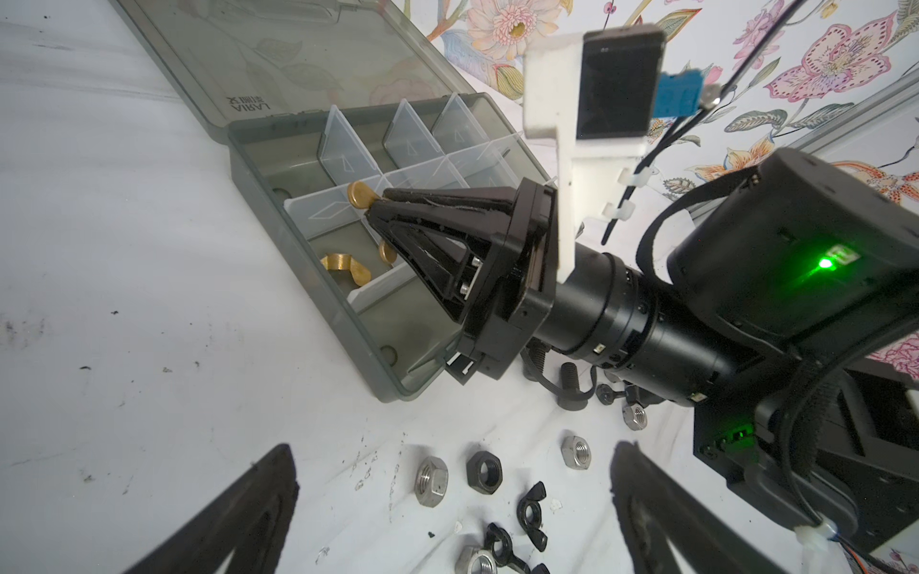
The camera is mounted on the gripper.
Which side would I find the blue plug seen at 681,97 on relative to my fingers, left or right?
right
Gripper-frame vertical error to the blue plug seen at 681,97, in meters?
up: 0.090 meters
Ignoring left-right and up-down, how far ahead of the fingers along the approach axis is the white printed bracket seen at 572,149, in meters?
0.069 meters
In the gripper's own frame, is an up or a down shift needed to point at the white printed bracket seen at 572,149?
up
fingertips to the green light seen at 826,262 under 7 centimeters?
no
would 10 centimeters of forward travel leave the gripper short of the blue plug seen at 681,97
no
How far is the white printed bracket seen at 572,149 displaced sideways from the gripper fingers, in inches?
right: 1.8 inches
